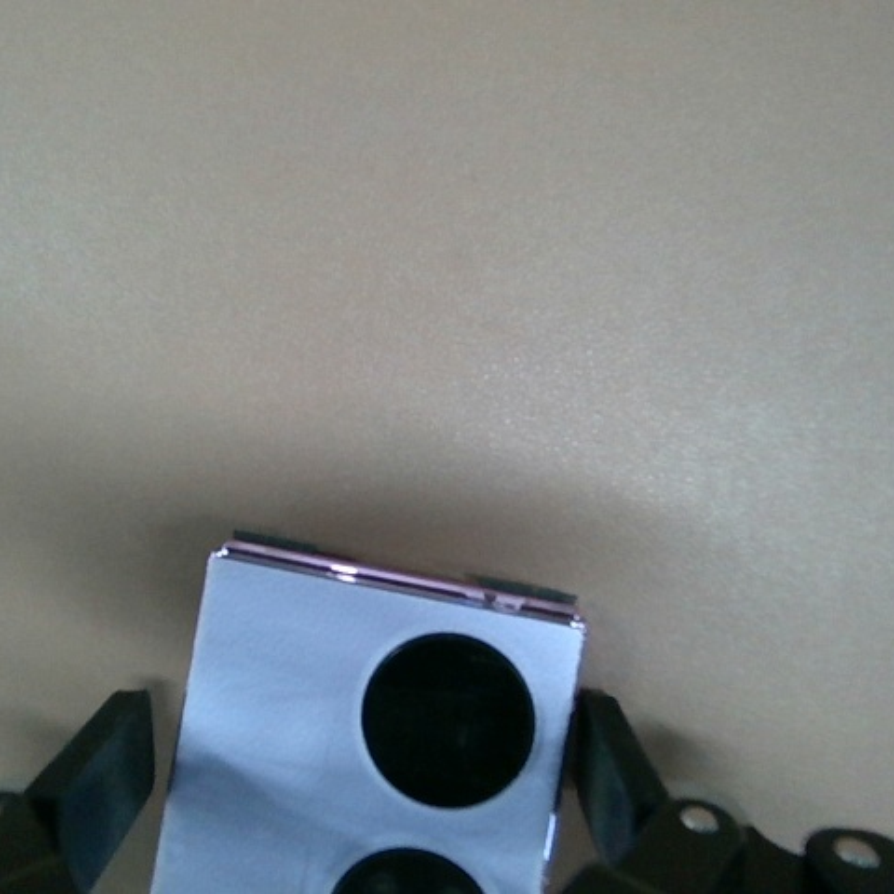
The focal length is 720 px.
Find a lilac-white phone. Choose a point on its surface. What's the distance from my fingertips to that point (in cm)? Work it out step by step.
Where the fingertips would meet: pixel (370, 712), depth: about 16.4 cm
Lilac-white phone: pixel (386, 745), depth: about 13.3 cm
Forward = object depth - fingertip depth = 13.3 - 16.4 = -3.1 cm
Right of the fingertips: about 0.5 cm
Down from the fingertips: about -0.5 cm
Straight-line distance = sqrt(forward^2 + right^2 + down^2) = sqrt((-3.1)^2 + 0.5^2 + (-0.5)^2) = 3.2 cm
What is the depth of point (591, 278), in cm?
15.1
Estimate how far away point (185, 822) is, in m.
0.136
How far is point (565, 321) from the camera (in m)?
0.151
